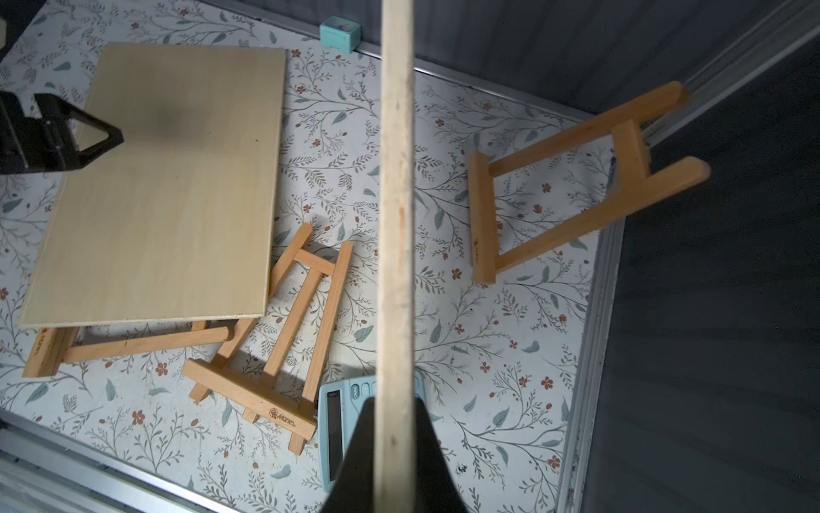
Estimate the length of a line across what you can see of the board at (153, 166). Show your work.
Physical size ≈ 44.6 cm
Edges: (141, 320), (164, 45)
Apparent size = √((164 − 141)² + (320 − 45)²) = 276 px
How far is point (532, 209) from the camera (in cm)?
48.5
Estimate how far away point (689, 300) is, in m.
0.363
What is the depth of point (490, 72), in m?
0.539
